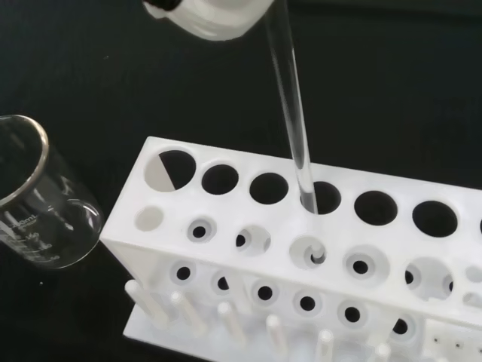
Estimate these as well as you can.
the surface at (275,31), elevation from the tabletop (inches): 7.5
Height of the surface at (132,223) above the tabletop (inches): 3.4
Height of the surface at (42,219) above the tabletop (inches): 2.5
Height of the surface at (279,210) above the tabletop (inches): 3.4
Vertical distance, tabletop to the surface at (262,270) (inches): 3.4
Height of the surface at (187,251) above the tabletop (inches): 3.4
